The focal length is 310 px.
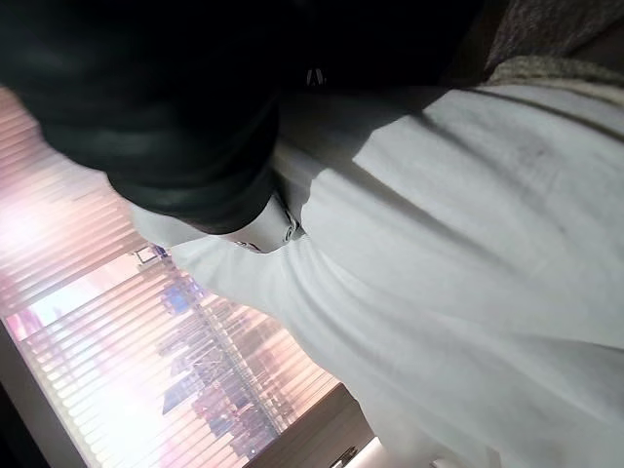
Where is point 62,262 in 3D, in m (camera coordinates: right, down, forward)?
(-0.847, 0.052, 1.128)

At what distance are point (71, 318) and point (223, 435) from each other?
0.727 metres

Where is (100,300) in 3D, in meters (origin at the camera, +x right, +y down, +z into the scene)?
(-0.726, 0.194, 1.153)

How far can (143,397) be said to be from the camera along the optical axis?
1.164m

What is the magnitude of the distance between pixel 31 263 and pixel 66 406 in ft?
1.688

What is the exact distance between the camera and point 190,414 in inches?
47.60

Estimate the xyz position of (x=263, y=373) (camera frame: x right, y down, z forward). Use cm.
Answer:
(-14.1, 53.5, 132.1)

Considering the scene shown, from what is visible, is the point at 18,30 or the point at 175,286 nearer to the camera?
the point at 18,30

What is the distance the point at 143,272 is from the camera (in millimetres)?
1209

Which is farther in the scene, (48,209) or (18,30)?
(48,209)

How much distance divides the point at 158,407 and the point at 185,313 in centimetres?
35.5

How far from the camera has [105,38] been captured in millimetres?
96

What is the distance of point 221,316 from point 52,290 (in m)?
0.602

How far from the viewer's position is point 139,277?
1.203 m

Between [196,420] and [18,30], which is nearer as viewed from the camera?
[18,30]

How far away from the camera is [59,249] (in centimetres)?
112.8

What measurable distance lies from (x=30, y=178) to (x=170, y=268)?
569 mm

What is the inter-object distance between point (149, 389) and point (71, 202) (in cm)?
75.6

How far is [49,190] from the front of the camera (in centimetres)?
113.0

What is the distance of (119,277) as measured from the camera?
118.1 cm

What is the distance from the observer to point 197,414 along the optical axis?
3.994 feet
